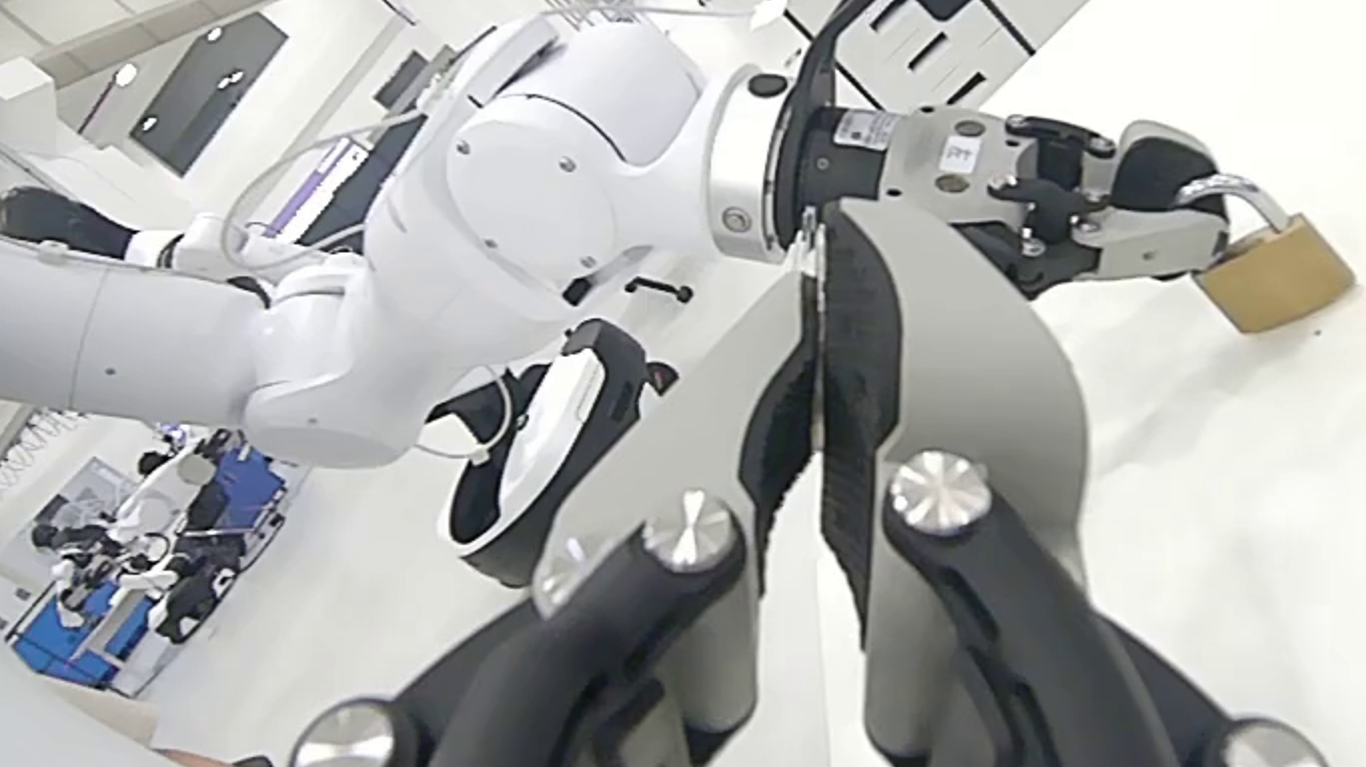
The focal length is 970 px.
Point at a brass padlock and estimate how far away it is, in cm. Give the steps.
Location: (1274, 275)
Edge pixels: (1222, 313), (1327, 243)
Apparent span = sqrt((1327 - 1222)^2 + (313 - 243)^2) = 126 px
Real span ≈ 4.2 cm
Distance = focal length * real span / apparent span = 970 * 4.2 / 126 = 32.3 cm
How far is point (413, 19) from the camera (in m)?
5.640
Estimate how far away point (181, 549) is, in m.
4.159
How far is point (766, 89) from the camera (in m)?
0.359
